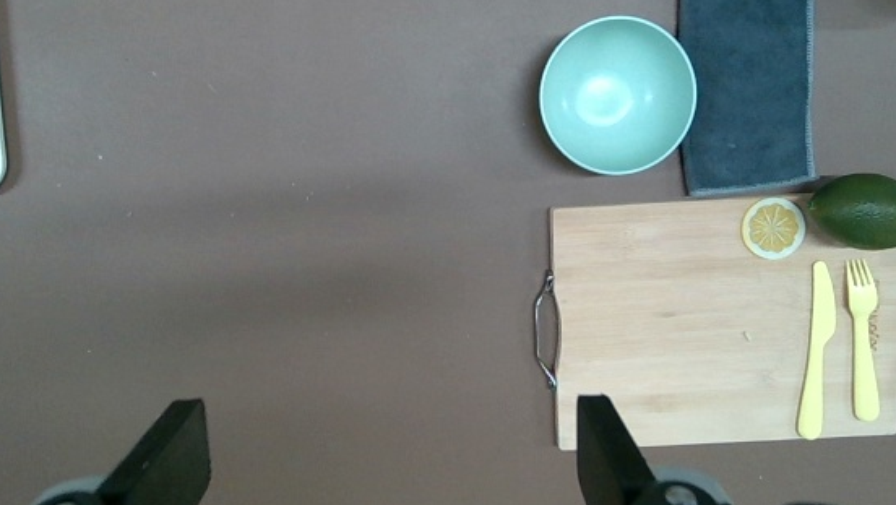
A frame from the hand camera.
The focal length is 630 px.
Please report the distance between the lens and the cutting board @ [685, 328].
About 0.590m
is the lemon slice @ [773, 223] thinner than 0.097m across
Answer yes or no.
Yes
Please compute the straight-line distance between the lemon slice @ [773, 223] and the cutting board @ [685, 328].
About 0.127m
